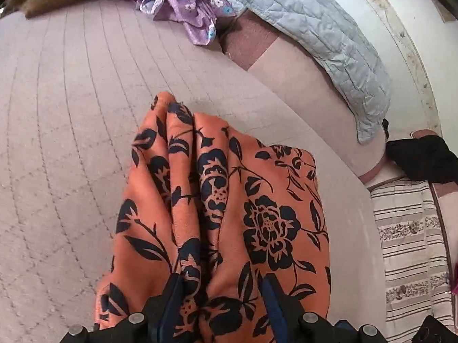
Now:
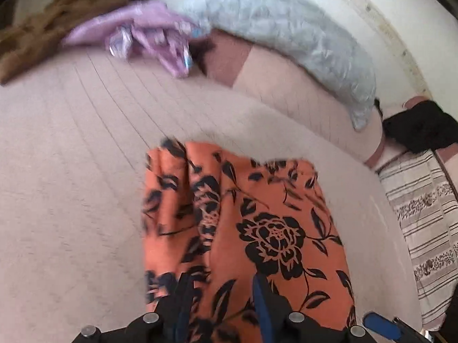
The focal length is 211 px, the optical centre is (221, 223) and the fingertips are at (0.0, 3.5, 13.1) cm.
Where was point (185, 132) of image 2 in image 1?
[192, 96]
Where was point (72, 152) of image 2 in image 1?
[78, 87]
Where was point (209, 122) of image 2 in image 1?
[219, 95]
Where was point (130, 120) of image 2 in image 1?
[142, 72]
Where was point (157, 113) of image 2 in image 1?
[170, 73]
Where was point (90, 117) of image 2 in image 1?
[104, 60]
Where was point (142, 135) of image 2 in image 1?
[149, 89]
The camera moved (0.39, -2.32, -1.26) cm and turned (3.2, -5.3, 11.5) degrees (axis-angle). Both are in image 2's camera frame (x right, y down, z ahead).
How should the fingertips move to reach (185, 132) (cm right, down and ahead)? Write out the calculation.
In image 1: (192, 96)
Lens distortion: too large to triangulate
Depth ≈ 26.7 cm
Right of the camera ≈ -5.0 cm
Down from the camera ≈ -12.5 cm
Offset = (right, down, depth) - fingertips = (-5.0, -12.5, 26.7) - (0.0, 3.5, 13.1) = (-5.0, -16.0, 13.6) cm
Is that point where the fingertips would close? no
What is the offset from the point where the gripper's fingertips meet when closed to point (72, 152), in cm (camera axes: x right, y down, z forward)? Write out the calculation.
In image 1: (78, 87)
Lens distortion: too large to triangulate
Depth ≈ 17.8 cm
Right of the camera ≈ -16.4 cm
Down from the camera ≈ -7.8 cm
Offset = (right, down, depth) - fingertips = (-16.4, -7.8, 17.8) - (0.0, 3.5, 13.1) = (-16.4, -11.3, 4.7) cm
Is that point where the fingertips would close? no
